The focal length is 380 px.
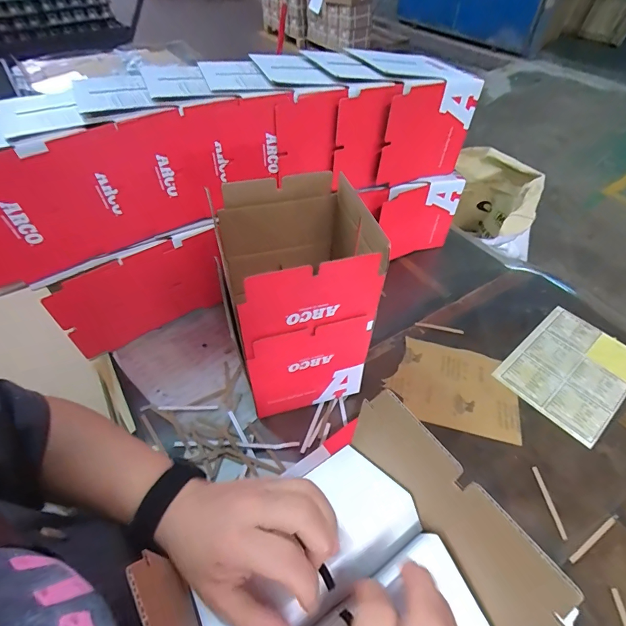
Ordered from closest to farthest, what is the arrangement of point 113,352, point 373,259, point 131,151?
point 373,259, point 131,151, point 113,352

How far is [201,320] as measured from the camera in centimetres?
74.2

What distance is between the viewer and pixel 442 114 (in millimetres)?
677

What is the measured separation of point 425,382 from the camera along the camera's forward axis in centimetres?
66.0

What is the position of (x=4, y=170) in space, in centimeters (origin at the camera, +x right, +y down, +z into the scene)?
(-38.0, -17.6, 46.3)

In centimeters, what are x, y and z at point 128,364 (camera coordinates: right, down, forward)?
(-33.1, 9.3, 67.5)

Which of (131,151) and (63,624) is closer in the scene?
(63,624)

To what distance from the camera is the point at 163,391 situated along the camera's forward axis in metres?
0.650

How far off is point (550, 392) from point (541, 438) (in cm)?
9.2

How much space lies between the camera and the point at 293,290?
1.355 feet

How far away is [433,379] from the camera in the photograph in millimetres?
666

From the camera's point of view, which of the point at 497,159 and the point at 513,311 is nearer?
the point at 513,311

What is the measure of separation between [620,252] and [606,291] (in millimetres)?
527

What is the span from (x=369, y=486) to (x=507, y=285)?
627mm

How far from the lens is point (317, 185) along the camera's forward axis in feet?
1.723

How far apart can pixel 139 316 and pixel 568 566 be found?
76.2 cm

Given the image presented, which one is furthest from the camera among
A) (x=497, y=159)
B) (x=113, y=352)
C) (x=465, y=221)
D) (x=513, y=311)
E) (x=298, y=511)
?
(x=465, y=221)

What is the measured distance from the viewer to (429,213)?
81.8 centimetres

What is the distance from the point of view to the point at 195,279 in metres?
0.710

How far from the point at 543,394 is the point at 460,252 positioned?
0.357 m

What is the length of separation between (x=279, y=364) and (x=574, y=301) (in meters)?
0.668

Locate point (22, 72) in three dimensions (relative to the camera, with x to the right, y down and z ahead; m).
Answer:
(-1.465, -1.212, 1.896)
